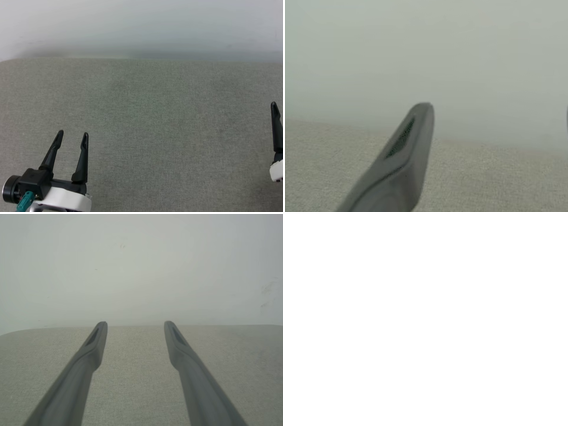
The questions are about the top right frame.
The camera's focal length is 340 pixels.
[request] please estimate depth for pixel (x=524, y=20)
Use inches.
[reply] It's 21.1 in away.
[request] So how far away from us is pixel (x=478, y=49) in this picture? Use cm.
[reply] About 58.5 cm from the camera.
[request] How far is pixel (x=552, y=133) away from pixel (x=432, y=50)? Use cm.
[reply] Somewhere around 27.0 cm.
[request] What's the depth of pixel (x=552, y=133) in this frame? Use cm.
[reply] Around 60.7 cm.
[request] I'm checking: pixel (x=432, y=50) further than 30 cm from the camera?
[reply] yes
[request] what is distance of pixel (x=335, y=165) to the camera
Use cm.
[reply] I'd estimate 42.8 cm.
